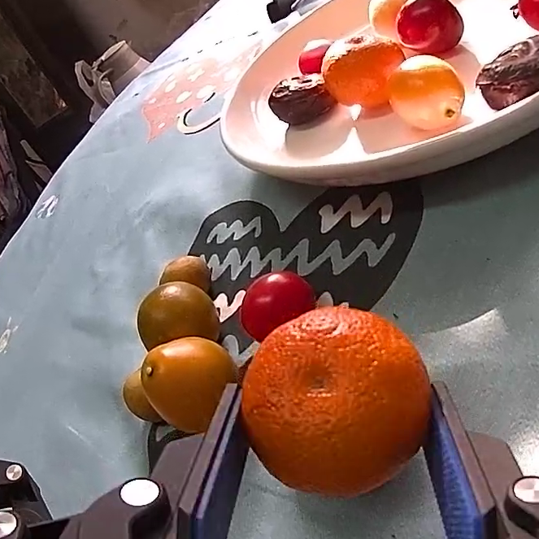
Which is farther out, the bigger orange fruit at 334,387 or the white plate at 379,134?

The white plate.

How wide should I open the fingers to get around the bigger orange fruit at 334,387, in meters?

0.042 m.

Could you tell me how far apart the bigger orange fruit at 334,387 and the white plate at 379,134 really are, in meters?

0.178 m.

